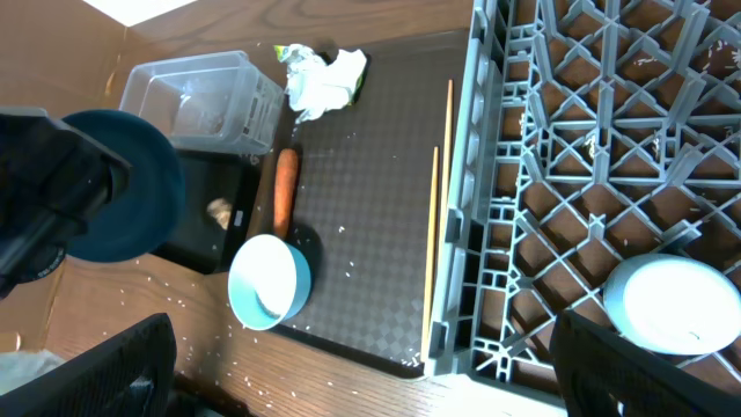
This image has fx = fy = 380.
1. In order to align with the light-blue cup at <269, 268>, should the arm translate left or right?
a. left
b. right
a.
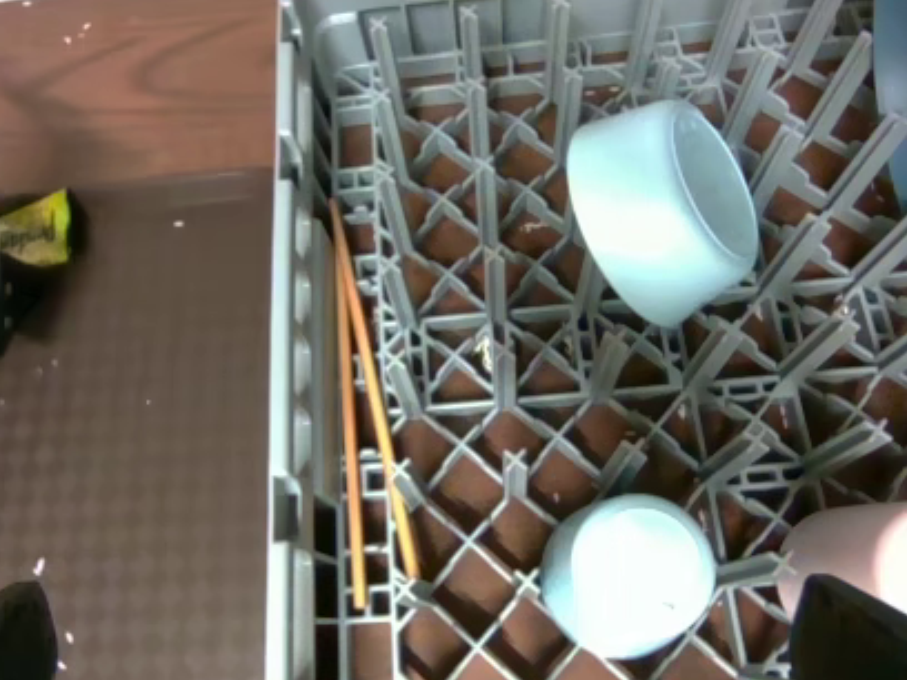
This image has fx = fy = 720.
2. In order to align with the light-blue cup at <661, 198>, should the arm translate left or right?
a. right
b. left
a.
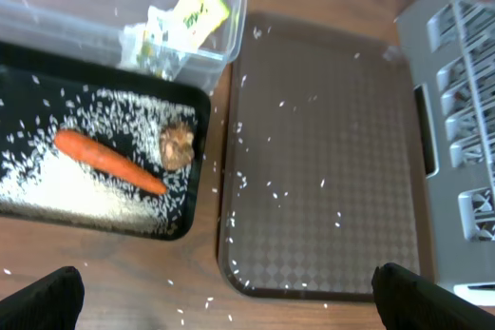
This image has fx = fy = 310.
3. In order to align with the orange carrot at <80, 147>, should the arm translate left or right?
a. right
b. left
b.
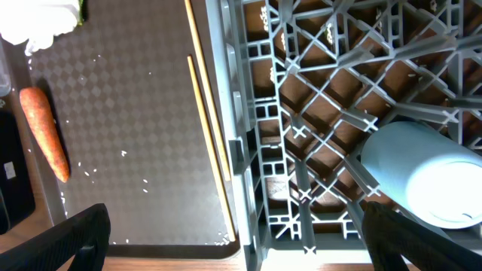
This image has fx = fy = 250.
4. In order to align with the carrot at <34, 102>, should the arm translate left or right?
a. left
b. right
a.
